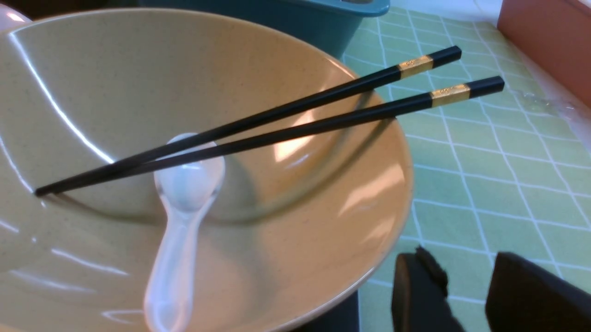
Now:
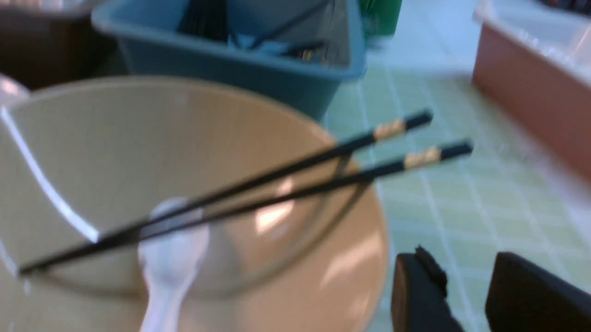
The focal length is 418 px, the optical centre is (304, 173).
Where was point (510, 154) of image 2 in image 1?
[534, 100]
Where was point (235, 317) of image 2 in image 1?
[252, 245]
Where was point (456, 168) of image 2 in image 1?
[478, 113]
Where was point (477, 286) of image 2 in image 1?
[495, 226]
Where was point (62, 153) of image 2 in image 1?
[74, 76]
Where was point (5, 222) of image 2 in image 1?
[19, 142]
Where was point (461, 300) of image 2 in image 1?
[478, 239]
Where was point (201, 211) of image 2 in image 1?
[217, 142]
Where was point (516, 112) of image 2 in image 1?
[543, 58]
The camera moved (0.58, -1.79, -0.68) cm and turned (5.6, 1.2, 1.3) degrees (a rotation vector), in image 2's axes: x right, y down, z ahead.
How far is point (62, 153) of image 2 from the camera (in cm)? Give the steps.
In image 1: (74, 76)
Lens distortion: small
With the camera's turn undone = (74, 76) rotated by (-5.6, -1.2, -1.3) degrees = (65, 123)
Disparity in y = 123 - 153 = -30 px
Pixels from centre = 123 - 173 = -50 px
Depth = (focal length × move down - pixels from centre × move ahead) / disparity = (418 × (-1.79) - (-50) × (-0.68)) / (-30) = (-748.22 - 34) / (-30) = -782.22 / (-30) = 26.1 cm
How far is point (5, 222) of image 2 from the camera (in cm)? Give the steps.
In image 1: (19, 142)
Lens distortion: small
With the camera's turn undone = (19, 142) rotated by (-5.6, -1.2, -1.3) degrees = (6, 189)
Disparity in y = 189 - 222 = -33 px
Pixels from centre = 189 - 173 = 16 px
Depth = (focal length × move down - pixels from centre × move ahead) / disparity = (418 × (-1.79) - 16 × (-0.68)) / (-33) = (-748.22 - (-10.88)) / (-33) = -737.34 / (-33) = 22.3 cm
